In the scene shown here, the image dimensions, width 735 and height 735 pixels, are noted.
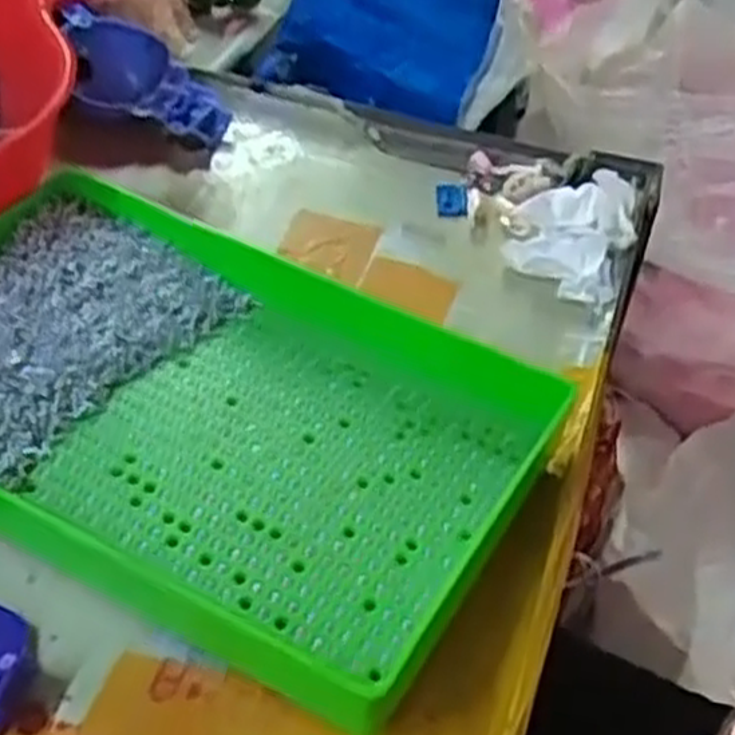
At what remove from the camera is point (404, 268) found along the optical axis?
47.5 centimetres

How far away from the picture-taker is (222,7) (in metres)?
0.69

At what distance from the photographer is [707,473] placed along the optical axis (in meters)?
0.77

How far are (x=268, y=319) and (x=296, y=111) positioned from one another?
0.16 meters

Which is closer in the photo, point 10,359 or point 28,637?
point 28,637

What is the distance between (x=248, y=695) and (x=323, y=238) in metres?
0.23

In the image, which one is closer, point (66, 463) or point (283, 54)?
point (66, 463)

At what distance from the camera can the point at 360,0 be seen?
560mm

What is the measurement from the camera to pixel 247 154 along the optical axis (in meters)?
0.53

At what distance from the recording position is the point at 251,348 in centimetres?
41.8

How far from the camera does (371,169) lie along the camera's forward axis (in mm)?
528

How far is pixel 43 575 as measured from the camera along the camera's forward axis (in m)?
0.35

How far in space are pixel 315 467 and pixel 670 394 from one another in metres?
0.52

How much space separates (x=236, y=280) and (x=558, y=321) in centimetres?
14.4

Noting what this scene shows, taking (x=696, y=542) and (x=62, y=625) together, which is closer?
(x=62, y=625)

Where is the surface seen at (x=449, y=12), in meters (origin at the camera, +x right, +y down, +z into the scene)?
(0.043, -0.185, 0.537)

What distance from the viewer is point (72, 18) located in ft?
1.75

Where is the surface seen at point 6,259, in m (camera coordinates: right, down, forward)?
(-0.144, -0.043, 0.420)

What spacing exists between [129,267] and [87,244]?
0.067 feet

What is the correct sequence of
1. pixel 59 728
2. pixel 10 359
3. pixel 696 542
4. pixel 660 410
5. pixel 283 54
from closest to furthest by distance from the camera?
1. pixel 59 728
2. pixel 10 359
3. pixel 283 54
4. pixel 696 542
5. pixel 660 410

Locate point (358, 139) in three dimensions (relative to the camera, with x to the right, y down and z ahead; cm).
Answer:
(-0.5, -11.9, 53.8)

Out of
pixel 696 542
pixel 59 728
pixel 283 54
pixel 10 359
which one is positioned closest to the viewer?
pixel 59 728

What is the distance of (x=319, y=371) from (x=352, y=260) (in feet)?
0.28
